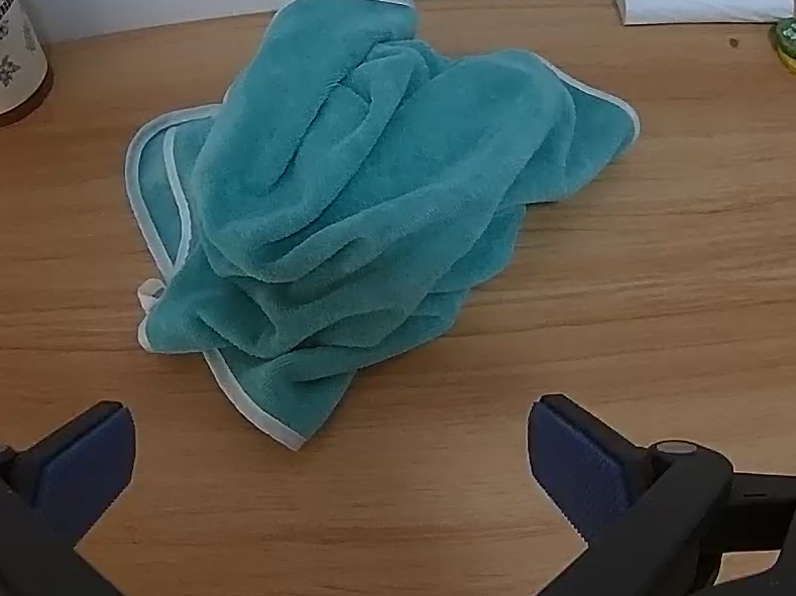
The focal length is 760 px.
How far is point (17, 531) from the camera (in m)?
0.071
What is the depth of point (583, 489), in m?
0.108
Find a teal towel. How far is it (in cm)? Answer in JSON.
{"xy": [319, 219], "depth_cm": 32.5}
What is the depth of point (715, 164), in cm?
37.6
